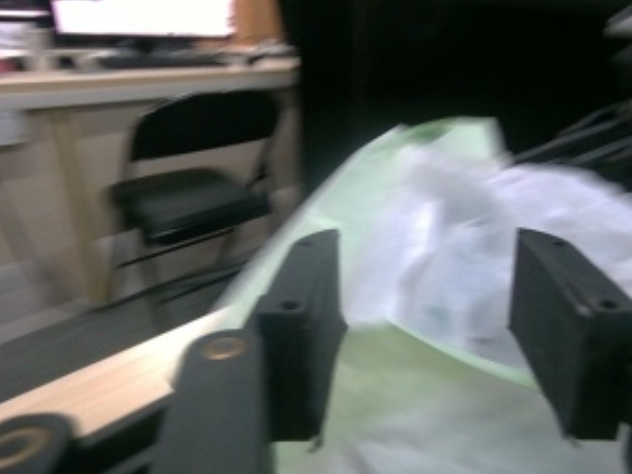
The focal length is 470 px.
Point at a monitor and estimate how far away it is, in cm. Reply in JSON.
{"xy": [143, 9], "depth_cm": 158.6}
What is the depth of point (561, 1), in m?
1.20
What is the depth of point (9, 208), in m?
1.27
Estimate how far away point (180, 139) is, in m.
1.19
